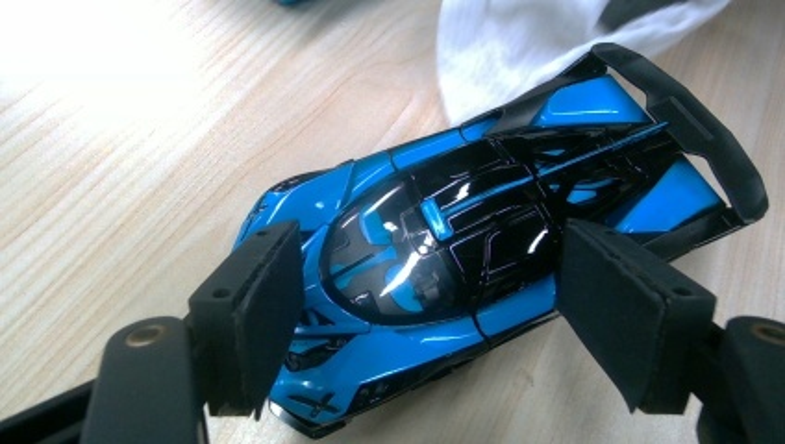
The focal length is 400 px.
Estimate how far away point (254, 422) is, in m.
0.101
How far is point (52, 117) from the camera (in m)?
0.158
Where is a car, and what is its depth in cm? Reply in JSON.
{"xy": [432, 219], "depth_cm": 10.4}
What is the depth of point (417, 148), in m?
0.120
